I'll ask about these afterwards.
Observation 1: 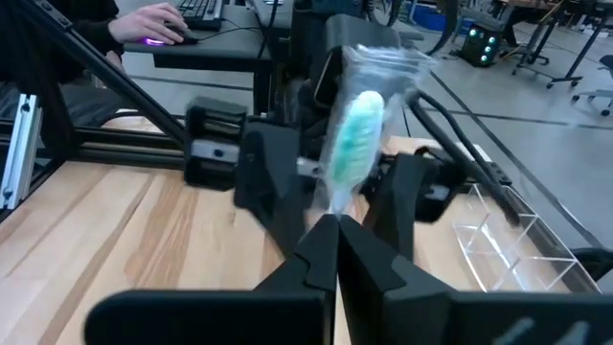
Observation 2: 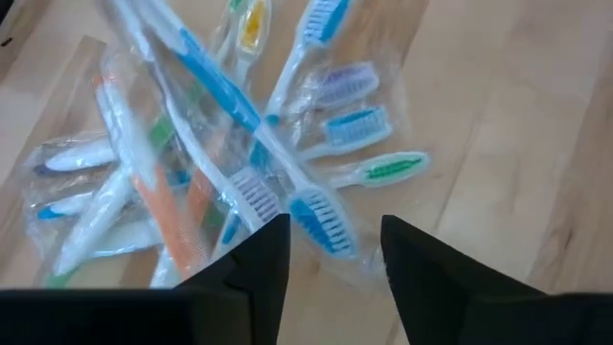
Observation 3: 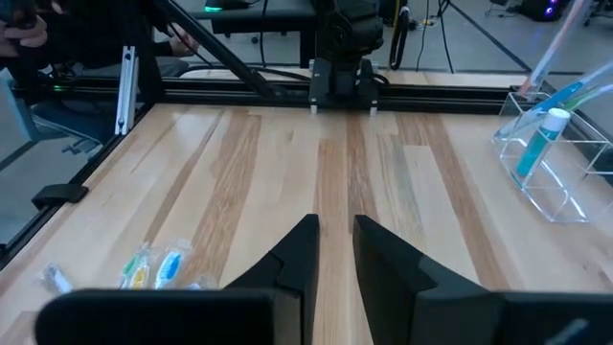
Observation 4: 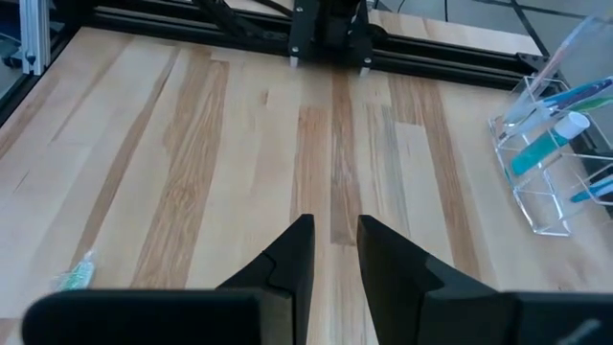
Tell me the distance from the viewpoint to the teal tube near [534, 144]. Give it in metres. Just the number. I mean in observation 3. 0.41
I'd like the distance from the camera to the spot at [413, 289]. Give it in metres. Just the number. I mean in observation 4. 0.06
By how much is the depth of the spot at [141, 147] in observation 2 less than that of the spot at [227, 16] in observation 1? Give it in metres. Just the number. 0.83
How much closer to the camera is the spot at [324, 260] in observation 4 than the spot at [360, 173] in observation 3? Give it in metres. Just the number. 0.13
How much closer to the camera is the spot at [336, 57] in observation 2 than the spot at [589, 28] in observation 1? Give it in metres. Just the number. 4.04
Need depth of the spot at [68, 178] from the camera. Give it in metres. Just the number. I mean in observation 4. 0.31
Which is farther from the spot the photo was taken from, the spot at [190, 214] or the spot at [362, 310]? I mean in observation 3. spot at [190, 214]
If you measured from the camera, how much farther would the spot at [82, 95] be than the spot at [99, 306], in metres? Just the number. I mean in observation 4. 0.34
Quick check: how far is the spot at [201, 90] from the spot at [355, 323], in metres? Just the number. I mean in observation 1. 2.86
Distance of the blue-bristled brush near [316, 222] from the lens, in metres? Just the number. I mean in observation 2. 0.13
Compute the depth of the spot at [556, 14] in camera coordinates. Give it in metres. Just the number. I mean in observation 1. 4.02
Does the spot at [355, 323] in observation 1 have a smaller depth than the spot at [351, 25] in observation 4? Yes
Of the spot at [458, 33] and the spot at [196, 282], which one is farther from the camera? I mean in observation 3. spot at [458, 33]
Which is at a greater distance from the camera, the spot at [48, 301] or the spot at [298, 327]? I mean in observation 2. spot at [298, 327]
